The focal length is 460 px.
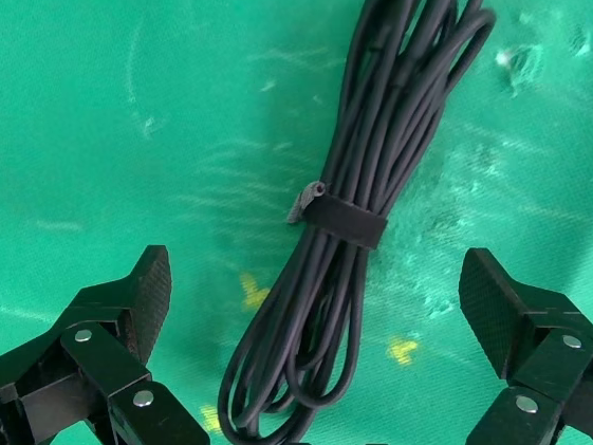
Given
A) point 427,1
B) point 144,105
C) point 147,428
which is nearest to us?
point 147,428

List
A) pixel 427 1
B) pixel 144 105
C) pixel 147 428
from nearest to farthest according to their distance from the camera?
pixel 147 428 → pixel 427 1 → pixel 144 105

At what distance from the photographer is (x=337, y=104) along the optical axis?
17.2 centimetres

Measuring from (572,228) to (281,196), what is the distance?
0.11m

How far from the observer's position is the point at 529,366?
94 mm

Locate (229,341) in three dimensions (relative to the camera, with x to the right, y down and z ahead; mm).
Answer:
(-28, 50, 192)

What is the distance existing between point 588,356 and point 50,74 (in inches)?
7.69

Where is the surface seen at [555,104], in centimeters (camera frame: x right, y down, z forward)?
(9.4, -4.3, 16.8)

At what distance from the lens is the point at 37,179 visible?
0.18 m

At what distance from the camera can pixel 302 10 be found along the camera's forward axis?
0.546ft

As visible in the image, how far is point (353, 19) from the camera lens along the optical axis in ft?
0.55

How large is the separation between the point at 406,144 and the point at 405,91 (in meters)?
0.02

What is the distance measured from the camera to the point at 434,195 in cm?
17.6

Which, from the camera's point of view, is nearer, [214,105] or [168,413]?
[168,413]

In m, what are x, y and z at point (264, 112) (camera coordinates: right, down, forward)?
(-0.012, -0.041, 0.174)

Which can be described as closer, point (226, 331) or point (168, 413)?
point (168, 413)

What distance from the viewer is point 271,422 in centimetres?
17.9

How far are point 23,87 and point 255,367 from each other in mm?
139

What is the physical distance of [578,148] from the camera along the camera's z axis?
0.17 metres

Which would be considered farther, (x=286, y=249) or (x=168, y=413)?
(x=286, y=249)

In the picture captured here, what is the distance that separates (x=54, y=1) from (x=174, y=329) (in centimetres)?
13.5

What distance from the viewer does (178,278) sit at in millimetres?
188

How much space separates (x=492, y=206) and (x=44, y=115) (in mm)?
177
